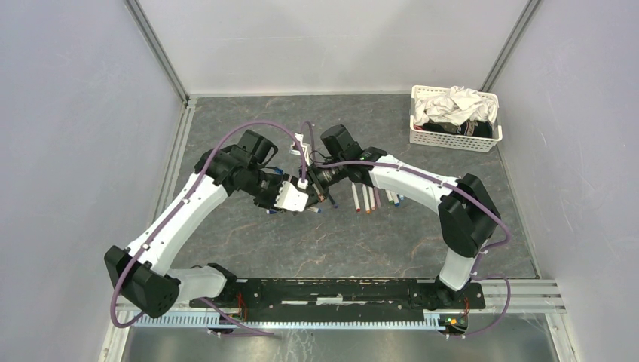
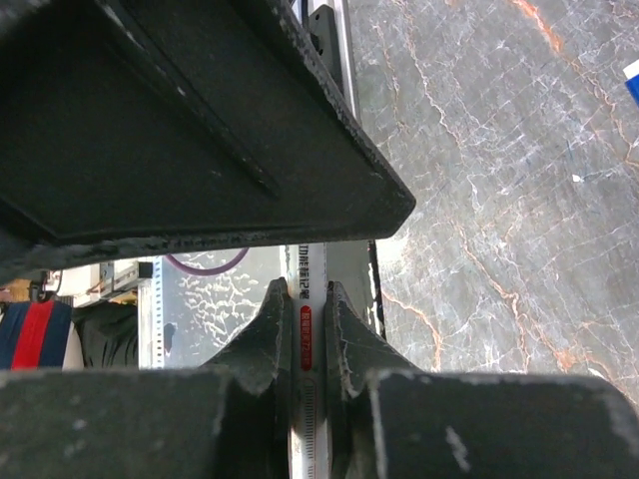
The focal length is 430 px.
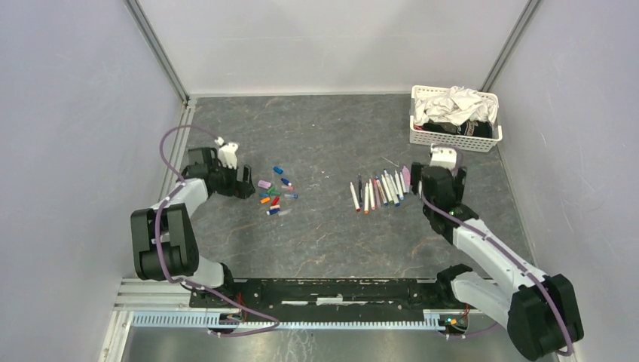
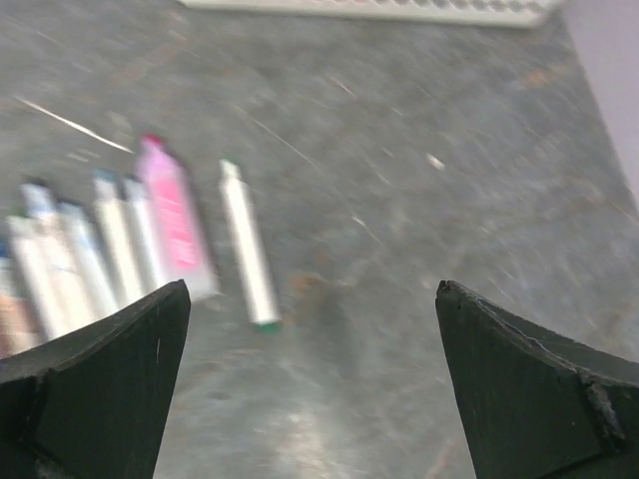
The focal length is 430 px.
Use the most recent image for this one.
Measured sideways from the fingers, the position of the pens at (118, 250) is 110 millimeters to the left.
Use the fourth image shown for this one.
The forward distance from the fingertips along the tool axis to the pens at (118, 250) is 66 millimeters.
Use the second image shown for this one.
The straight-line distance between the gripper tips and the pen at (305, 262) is 31 millimeters.
